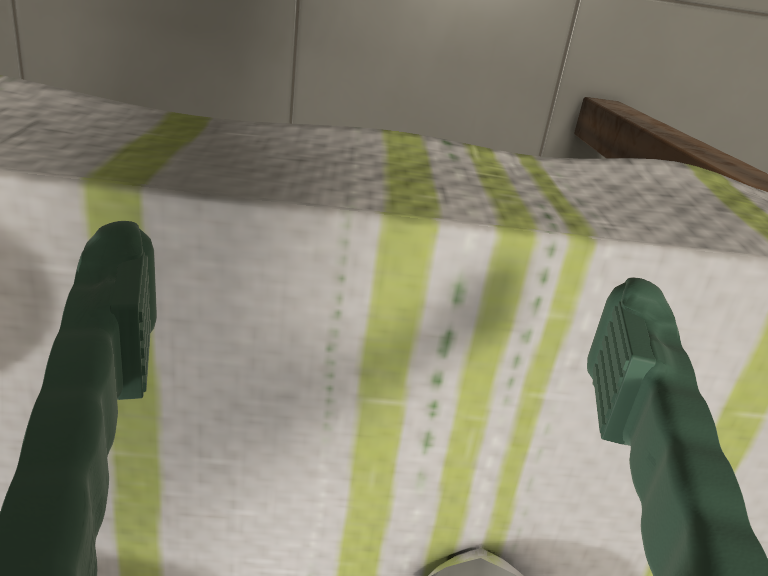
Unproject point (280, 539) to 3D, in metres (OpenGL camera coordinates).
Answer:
(-0.052, -0.126, -0.307)

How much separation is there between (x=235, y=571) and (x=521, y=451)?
160 mm

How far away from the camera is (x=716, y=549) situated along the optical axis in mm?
94

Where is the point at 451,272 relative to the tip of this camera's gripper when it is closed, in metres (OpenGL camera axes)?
(0.027, 0.009, -0.066)

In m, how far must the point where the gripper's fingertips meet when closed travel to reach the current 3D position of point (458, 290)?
0.076

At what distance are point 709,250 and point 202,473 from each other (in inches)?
9.48

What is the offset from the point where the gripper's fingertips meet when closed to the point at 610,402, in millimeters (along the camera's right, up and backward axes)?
(56, -25, 26)

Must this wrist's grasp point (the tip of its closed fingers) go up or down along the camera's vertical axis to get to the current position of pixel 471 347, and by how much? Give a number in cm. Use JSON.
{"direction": "down", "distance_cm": 2.2}

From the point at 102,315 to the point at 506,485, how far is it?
221mm

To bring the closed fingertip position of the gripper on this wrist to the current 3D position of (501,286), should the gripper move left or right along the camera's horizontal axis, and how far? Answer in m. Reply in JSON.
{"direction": "right", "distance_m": 0.048}

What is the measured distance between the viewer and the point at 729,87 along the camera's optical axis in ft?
3.129

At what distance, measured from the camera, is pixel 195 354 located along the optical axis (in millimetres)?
257

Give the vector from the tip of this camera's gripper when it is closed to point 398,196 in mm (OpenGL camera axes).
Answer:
(6, 40, -71)

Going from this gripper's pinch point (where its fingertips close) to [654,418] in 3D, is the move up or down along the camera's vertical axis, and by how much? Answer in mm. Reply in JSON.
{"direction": "down", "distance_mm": 24}

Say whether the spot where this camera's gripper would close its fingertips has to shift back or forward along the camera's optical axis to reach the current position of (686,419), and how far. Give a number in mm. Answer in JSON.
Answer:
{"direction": "back", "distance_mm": 53}

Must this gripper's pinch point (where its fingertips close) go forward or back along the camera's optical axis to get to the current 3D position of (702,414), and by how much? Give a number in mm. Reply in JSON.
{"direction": "back", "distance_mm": 51}

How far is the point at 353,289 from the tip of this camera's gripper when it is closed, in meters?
0.069

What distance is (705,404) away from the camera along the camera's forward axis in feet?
0.425

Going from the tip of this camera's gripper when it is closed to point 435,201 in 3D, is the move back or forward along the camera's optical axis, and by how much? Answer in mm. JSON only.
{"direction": "forward", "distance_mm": 72}

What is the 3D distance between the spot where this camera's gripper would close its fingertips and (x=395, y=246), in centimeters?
6.4
